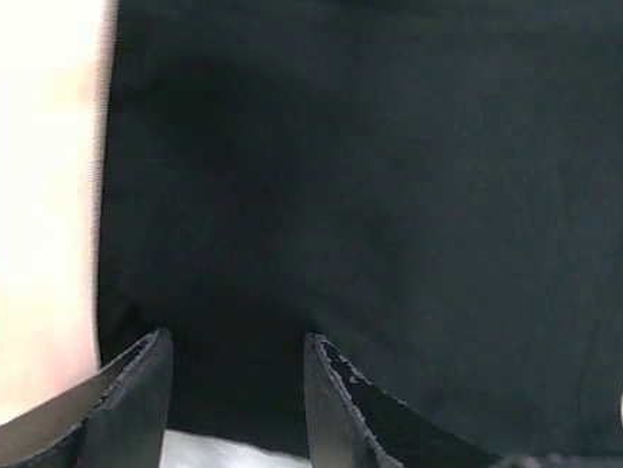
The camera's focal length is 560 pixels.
Estimate the camera's range to the surface at (132,264).
A) 5.6 inches
B) 1.4 inches
C) 2.8 inches
=> A
Estimate the camera's range to the surface at (580,385).
A) 7.3 inches
B) 26.1 inches
C) 13.8 inches
D) 3.9 inches
=> A
Estimate the camera's range to the surface at (379,308).
A) 6.4 inches
B) 3.1 inches
=> A
Estimate the camera's range to the surface at (250,115).
A) 5.8 inches
B) 50.2 inches
C) 24.4 inches
D) 11.8 inches
=> A
